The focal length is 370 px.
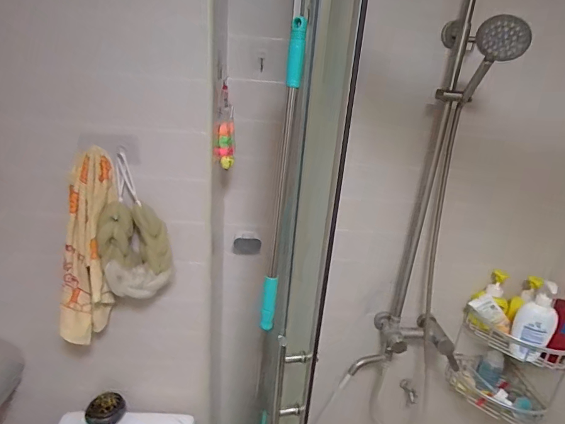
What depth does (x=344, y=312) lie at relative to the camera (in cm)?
132.2

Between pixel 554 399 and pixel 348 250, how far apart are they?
0.741 meters

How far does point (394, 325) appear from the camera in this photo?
3.679 feet

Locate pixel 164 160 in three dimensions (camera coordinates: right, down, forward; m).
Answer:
(-0.241, -0.106, 0.745)

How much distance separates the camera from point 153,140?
2.391 ft

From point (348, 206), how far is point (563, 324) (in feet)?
2.295

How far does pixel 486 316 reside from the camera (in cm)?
112.8

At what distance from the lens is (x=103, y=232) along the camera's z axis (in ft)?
2.460

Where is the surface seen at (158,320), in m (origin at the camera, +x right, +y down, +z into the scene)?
(-0.322, 0.282, 0.950)

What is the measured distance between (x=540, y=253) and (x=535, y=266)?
4.4 cm

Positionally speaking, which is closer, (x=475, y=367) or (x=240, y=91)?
(x=240, y=91)

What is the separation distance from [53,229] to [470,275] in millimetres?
1396

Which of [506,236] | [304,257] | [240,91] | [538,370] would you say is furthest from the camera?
[506,236]

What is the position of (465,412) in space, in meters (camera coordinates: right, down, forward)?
(0.624, 0.683, 1.256)

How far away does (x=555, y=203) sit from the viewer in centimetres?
120.1

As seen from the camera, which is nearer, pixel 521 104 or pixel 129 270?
pixel 129 270

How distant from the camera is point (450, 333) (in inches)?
53.12

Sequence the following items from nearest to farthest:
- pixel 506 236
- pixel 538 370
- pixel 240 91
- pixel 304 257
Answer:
pixel 304 257 → pixel 240 91 → pixel 538 370 → pixel 506 236

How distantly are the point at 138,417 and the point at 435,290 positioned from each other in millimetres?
1082

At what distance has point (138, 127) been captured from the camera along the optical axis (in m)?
0.717

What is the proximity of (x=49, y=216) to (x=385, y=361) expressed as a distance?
3.606 feet

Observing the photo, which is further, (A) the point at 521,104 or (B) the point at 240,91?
(A) the point at 521,104

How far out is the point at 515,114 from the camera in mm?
1253
